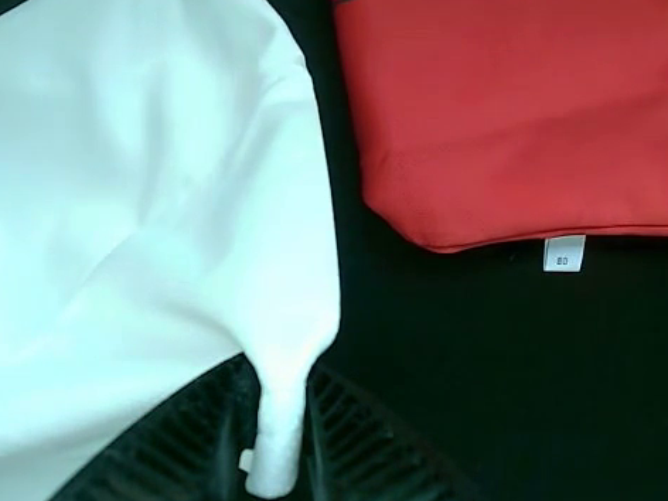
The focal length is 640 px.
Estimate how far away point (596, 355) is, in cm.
25.3
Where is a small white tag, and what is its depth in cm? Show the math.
Pixel: (562, 258)
Edges: (544, 254), (583, 254)
Size in pixels = 583 - 544 = 39 px
True size ≈ 1.5 cm
Distance from the camera = focal length * true size / size in pixels = 640 * 1.5 / 39 = 24.6 cm
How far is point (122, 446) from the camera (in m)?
0.102
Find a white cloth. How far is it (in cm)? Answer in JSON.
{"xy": [91, 198], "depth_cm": 20.3}
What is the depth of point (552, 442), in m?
0.256
